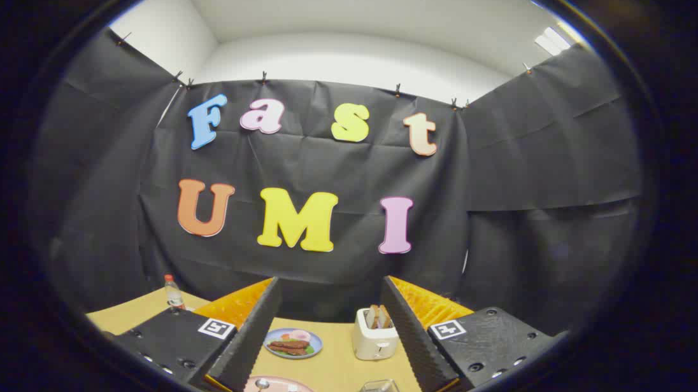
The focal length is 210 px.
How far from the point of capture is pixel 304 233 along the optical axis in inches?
34.04

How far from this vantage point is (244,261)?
2.638ft

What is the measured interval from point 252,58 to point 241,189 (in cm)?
104.1

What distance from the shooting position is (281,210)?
2.807 feet

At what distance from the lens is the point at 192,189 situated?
78.9 centimetres

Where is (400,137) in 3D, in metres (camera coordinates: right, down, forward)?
(0.262, -0.331, 0.966)

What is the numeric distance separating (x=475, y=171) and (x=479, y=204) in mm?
197

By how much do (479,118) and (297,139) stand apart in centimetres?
96.2

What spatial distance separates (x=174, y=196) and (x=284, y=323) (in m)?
0.866

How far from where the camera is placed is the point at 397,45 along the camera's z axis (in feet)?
3.419

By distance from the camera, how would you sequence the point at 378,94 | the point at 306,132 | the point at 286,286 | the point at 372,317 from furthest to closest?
the point at 378,94, the point at 306,132, the point at 286,286, the point at 372,317

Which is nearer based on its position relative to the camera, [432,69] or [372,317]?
[372,317]

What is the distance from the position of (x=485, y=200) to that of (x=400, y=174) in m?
0.459

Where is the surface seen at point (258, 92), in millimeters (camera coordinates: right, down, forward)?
(-482, -640, 895)

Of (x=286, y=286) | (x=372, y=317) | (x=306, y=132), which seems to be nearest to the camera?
(x=372, y=317)

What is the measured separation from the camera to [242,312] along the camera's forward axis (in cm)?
8.0

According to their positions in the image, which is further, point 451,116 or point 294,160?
point 451,116

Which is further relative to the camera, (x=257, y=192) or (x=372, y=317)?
(x=257, y=192)

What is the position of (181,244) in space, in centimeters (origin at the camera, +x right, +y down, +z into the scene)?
(-83.4, 29.5, 74.5)

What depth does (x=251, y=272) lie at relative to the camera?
0.803 metres

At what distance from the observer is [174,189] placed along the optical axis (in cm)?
76.4

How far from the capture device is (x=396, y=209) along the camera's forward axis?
36.39 inches

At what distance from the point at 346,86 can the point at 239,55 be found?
2.904 ft
